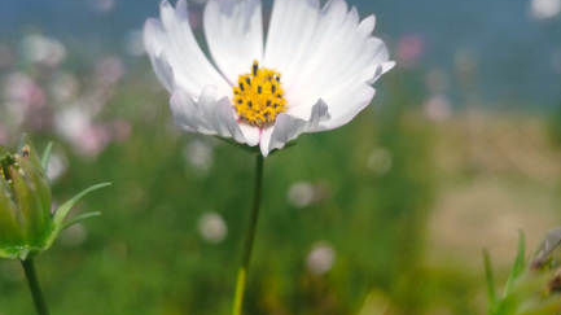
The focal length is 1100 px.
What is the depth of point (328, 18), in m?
0.32
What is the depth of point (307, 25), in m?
0.32
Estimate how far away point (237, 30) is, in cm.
33.2
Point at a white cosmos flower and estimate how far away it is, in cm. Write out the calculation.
Position in the image: (267, 69)
Opposite edges: (153, 64), (391, 66)
Span in pixels = √((391 - 153)² + (66 - 64)²) = 238 px
Actual span ≈ 6.9 cm
Depth = focal length × actual span / span in pixels = 1100 × 6.9 / 238 = 31.9 cm
